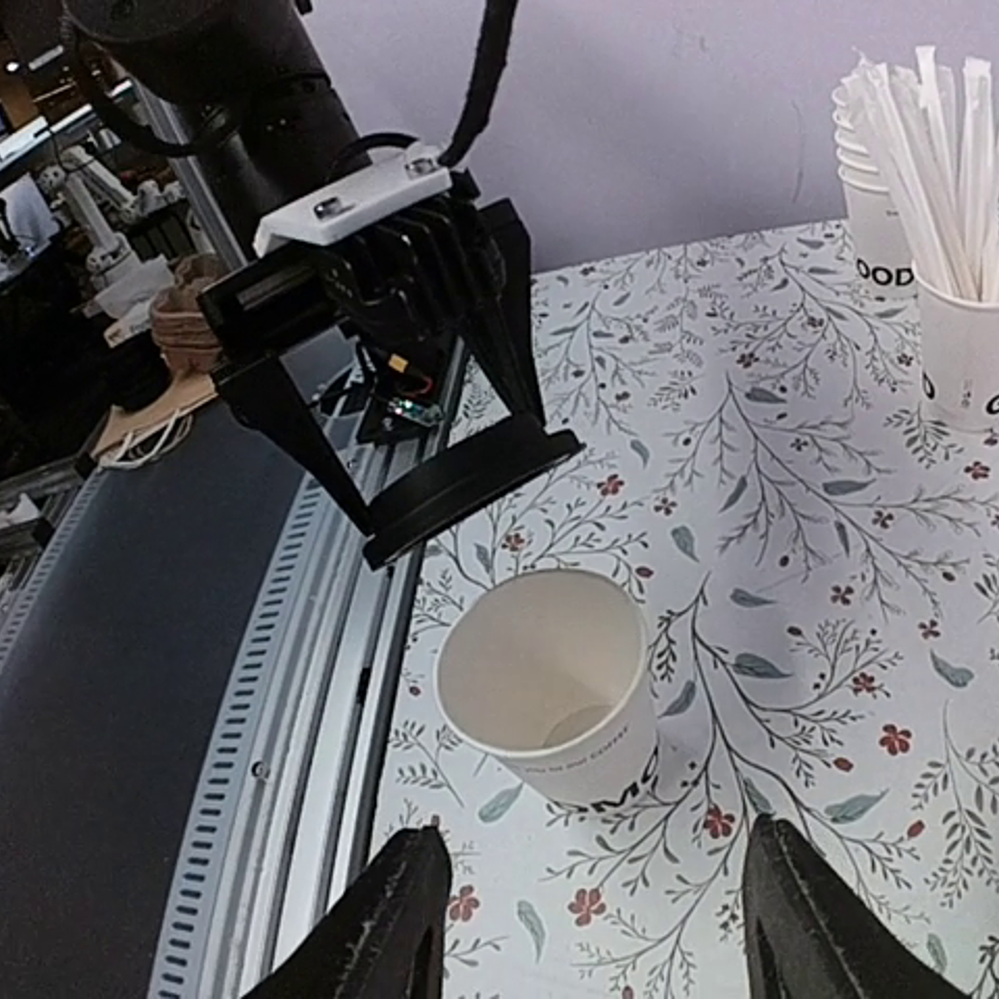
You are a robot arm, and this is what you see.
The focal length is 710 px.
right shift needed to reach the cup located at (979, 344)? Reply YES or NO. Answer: YES
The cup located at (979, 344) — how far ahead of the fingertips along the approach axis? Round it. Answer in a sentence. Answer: Along the tool axis, the cup located at (979, 344) sits beyond the tool tip by 0.32 m.
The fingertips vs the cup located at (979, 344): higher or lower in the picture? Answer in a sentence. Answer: In the picture, the fingertips appear lower than the cup located at (979, 344).
